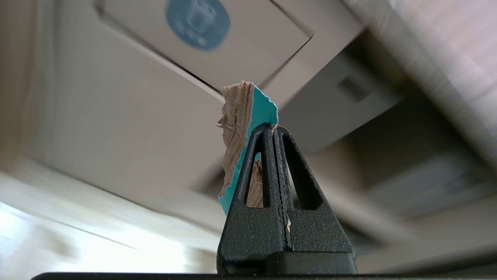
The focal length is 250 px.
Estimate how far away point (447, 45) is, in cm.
36.6
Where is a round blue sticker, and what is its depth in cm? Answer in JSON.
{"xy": [197, 18], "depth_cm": 40.4}
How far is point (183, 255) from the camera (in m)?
0.84
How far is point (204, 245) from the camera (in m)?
0.89
